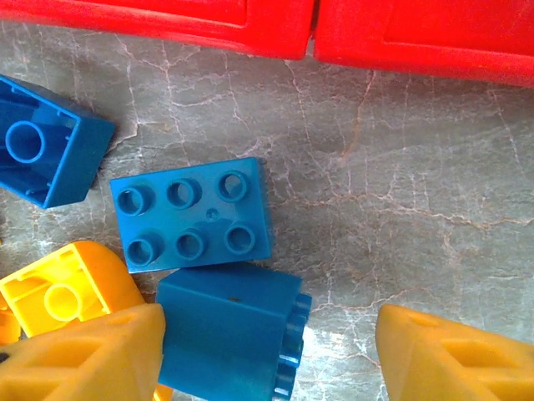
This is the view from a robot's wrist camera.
**Question:** A card covers exactly one half of the image, right or left. Which half must it be if the orange brick at pixel column 58, row 292 is hidden?
**Answer:** left

**Question:** Suppose the image is mirrored across its horizontal midline. Is the orange brick at pixel column 58, row 292 then right or left of centre?
**Answer:** left

**Question:** With y measured downward from the top of the image, whose center has the higher y number, the flat six-stud blue brick at pixel column 193, row 213 or the orange brick at pixel column 58, row 292?
**Answer:** the orange brick

**Question:** If the upside-down blue brick at pixel column 46, row 150 were packed so it is in the same image column as the flat six-stud blue brick at pixel column 193, row 213, would that mean pushing it right?
**Answer:** yes

